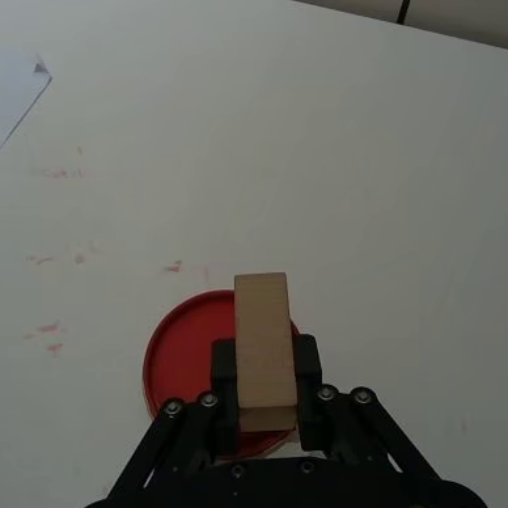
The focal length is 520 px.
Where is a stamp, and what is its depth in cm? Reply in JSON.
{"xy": [263, 358], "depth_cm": 15.9}
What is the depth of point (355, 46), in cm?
30.9
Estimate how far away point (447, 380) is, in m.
0.213
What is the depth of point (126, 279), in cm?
23.3
